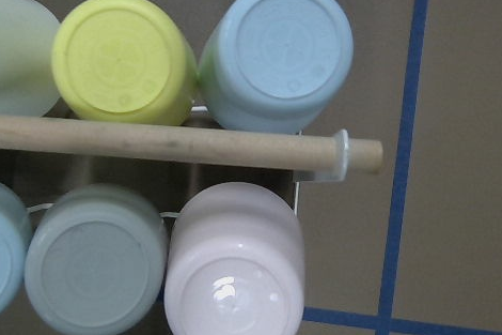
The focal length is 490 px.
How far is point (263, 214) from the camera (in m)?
0.231
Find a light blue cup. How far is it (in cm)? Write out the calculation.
Position in the image: (277, 55)
Edges: (219, 23), (331, 97)
Apparent span = sqrt((331 - 219)^2 + (97 - 23)^2) = 134 px
True span: about 5.7 cm
Depth = focal length * true span / apparent span = 490 * 5.7 / 134 = 20.8 cm
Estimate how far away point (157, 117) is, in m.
0.218
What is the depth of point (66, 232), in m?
0.204
